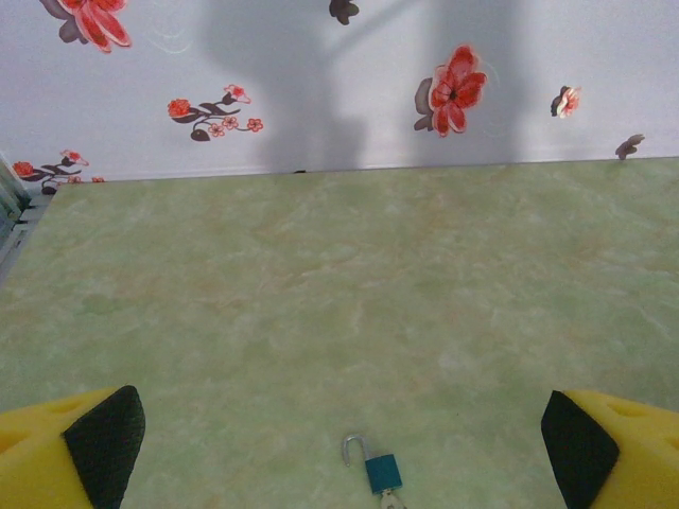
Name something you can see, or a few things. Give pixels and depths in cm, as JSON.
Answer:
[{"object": "little blue padlock", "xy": [383, 472], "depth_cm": 33.0}]

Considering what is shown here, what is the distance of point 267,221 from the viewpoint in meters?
0.535

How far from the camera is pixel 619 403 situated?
0.267 ft

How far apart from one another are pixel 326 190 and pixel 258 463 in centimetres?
35.3

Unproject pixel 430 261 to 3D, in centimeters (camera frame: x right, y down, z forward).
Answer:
(10.6, 0.8, 49.0)

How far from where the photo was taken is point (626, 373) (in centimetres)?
39.6

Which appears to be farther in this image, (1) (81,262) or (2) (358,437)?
(1) (81,262)

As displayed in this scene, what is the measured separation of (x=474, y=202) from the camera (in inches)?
22.00

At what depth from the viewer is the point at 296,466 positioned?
34.1cm

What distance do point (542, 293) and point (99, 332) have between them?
474 mm

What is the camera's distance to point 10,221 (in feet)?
1.838

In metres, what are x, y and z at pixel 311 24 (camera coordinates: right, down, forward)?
(-0.031, -0.255, 0.461)

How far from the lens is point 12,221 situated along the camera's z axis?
1.839ft

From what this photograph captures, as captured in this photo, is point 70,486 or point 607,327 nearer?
point 70,486

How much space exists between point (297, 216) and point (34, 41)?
345 mm

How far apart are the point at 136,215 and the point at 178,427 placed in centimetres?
29.7

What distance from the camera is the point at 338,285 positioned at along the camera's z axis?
46.6 centimetres

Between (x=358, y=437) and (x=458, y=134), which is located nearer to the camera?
(x=358, y=437)
